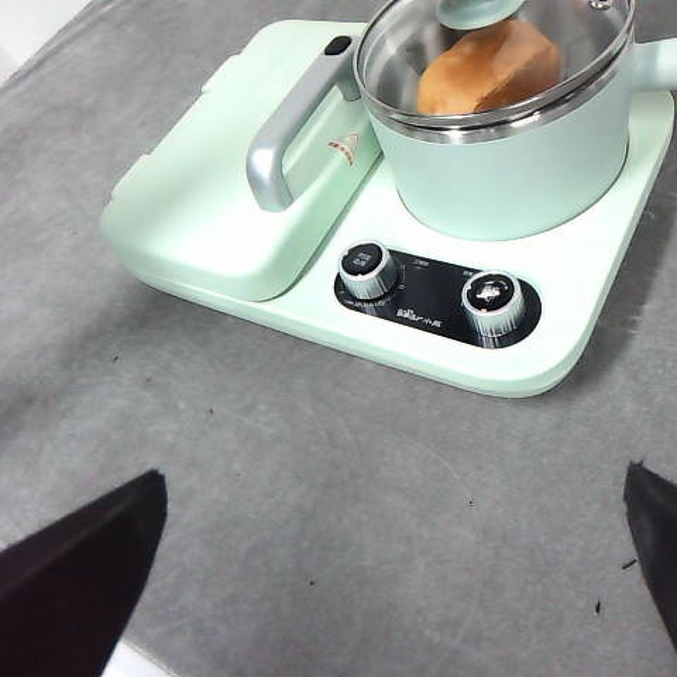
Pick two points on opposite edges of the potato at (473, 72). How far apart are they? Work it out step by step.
Physical span ≈ 8.2 cm
Opposite edges: (416, 91), (557, 46)
Apparent span = sqrt((557 - 416)^2 + (91 - 46)^2) = 148 px
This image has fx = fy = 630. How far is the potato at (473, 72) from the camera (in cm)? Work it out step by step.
Distance from the camera = focal length * physical span / apparent span = 630 * 8.2 / 148 = 34.9 cm
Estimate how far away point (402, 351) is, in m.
0.375
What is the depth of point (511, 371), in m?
0.345
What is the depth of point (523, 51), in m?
0.356
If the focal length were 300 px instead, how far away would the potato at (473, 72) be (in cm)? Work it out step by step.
Distance from the camera = focal length * physical span / apparent span = 300 * 8.2 / 148 = 16.6 cm
